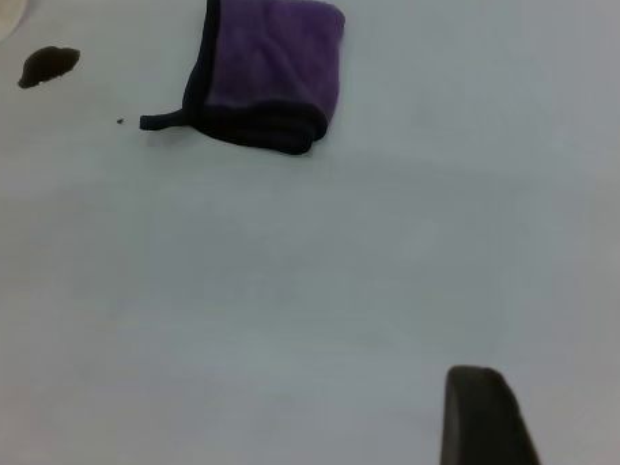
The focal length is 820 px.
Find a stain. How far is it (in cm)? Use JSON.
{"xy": [50, 61], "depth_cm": 61.3}
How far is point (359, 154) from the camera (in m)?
0.565
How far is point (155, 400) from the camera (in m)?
0.482
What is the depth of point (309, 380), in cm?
48.5
